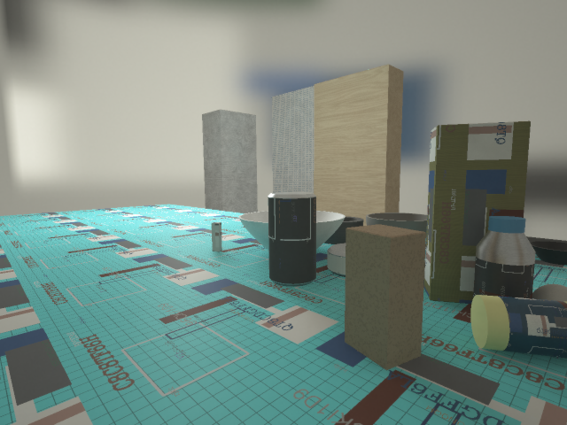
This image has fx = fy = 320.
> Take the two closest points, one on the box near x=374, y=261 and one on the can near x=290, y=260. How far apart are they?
13.8 cm
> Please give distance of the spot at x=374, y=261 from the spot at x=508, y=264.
15.4 cm
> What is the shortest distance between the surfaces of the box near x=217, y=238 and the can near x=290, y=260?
18.6 cm
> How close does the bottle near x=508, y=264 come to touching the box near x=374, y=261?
10.8 cm
